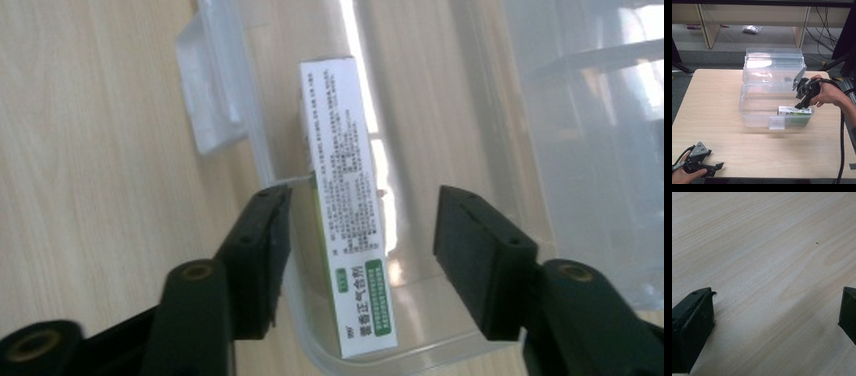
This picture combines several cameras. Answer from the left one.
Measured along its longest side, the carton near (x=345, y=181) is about 13.7 cm.
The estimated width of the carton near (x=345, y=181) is 2.8 cm.
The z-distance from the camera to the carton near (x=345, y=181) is 15.7 cm.
